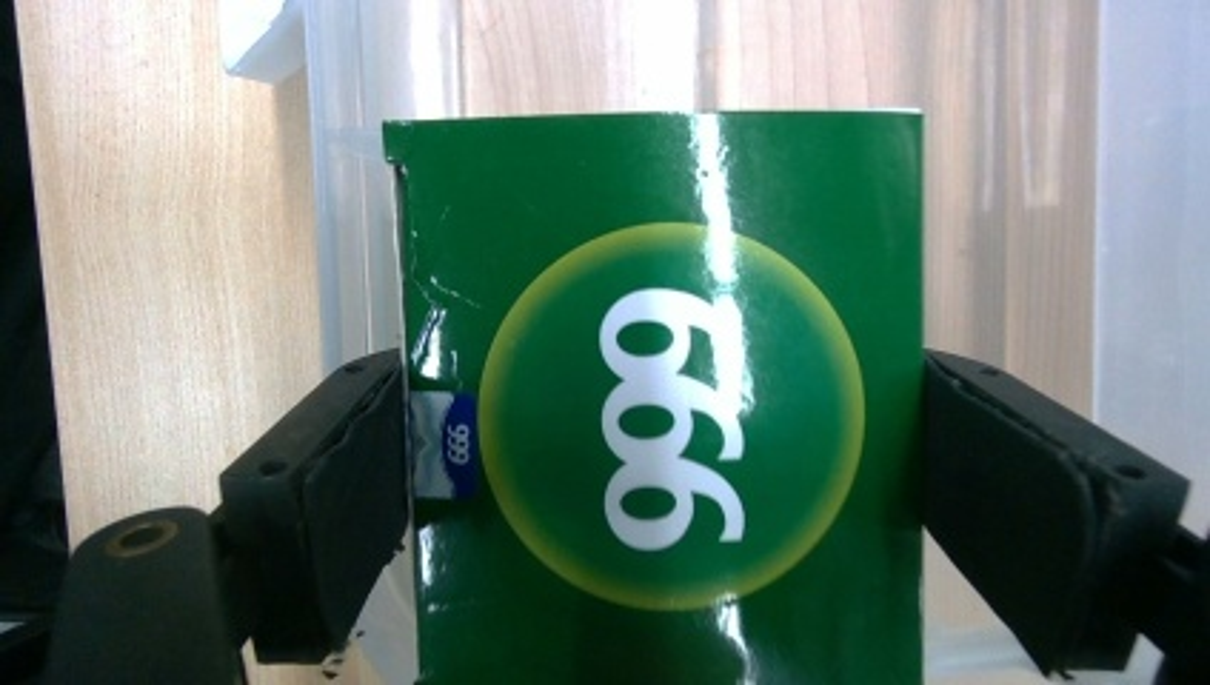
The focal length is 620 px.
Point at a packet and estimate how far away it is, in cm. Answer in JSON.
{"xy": [660, 261], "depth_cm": 8.2}
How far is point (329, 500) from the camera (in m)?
0.067
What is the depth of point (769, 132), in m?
0.080
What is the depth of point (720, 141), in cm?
8.0
